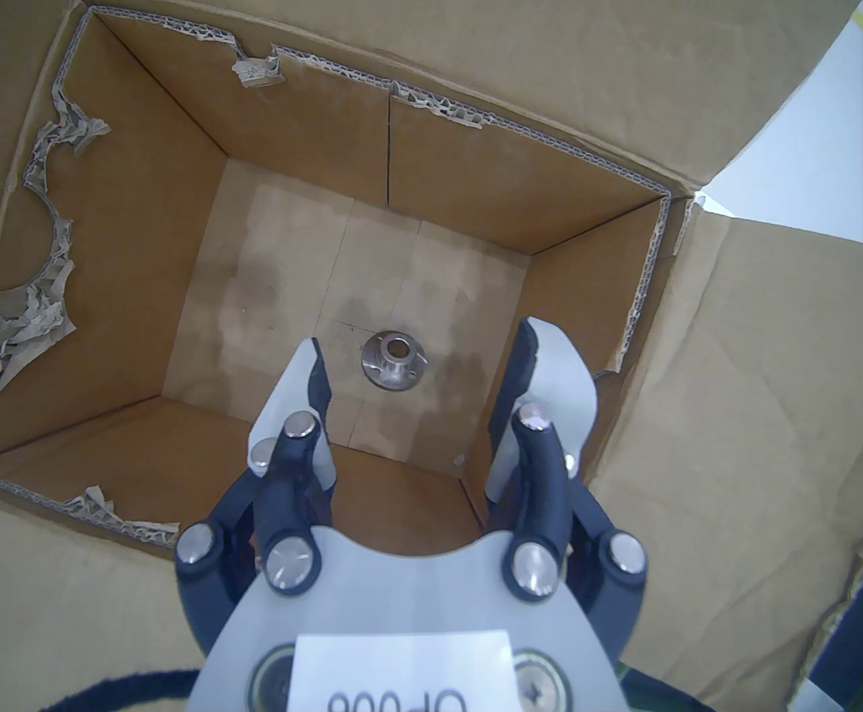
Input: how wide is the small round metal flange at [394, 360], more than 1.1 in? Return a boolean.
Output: True
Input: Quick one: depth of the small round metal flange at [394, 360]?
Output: 0.302 m.
